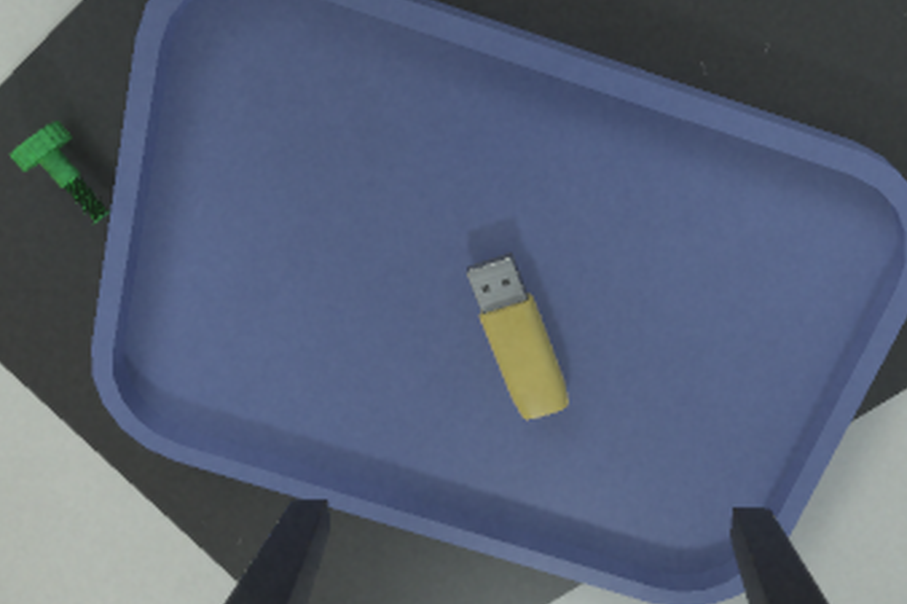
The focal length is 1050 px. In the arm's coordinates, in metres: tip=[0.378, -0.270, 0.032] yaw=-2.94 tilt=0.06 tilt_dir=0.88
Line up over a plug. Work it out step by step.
Plug: pixel (519, 336)
Where the gripper would land: (550, 298)
Gap right in the picture ≈ -0.007 m
Gap up in the picture ≈ -0.007 m
Picture right, in the arm's axes = (cos(yaw), sin(yaw)) = (cos(-2.94), sin(-2.94)) = (-0.980, -0.200)
Picture up, in the arm's axes = (-sin(yaw), cos(yaw)) = (0.200, -0.980)
Move = gap right * picture right + gap up * picture up = -0.007 * (-0.980, -0.200) + (-0.007) * (0.200, -0.980) = (0.005, 0.008) m
Goal = tip + move = (0.378, -0.270) + (0.005, 0.008) = (0.383, -0.262) m
Distance to move = sqrt(0.005^2 + 0.008^2) = 0.009 m
Lined up before the move (within 0.02 m)? 0.009 < 0.02, so yes
